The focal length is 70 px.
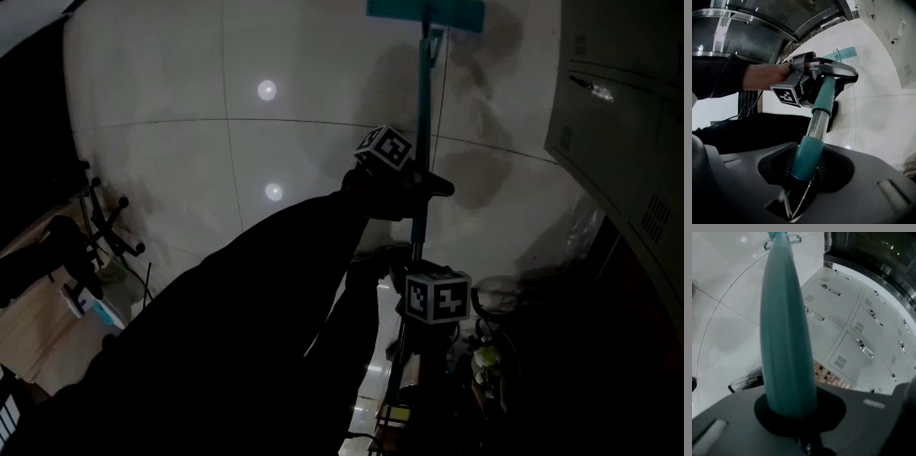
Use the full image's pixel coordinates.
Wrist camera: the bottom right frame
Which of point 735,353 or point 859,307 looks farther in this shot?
point 859,307

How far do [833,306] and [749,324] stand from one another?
57.1cm

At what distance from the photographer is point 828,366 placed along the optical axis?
0.433m

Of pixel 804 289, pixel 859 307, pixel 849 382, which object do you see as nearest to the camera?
pixel 849 382

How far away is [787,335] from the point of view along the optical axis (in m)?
0.060

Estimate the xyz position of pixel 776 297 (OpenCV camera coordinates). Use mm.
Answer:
(-27, -47, 64)

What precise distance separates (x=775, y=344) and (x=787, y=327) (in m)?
0.018

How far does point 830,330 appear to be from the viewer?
46.5 cm

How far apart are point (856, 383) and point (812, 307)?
0.596 m

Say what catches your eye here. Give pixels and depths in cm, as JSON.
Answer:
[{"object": "teal pole", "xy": [786, 333], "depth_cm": 6.0}]

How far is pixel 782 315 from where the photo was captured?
6.1cm

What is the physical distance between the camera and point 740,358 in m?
0.404

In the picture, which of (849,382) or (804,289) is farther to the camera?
(804,289)

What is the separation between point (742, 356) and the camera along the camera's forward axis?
0.417 metres

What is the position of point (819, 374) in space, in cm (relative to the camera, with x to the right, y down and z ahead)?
(18.7, 34.9, 80.8)

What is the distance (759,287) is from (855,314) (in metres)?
0.626

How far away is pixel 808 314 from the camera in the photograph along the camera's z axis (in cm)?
50.0

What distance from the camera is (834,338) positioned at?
45.5cm
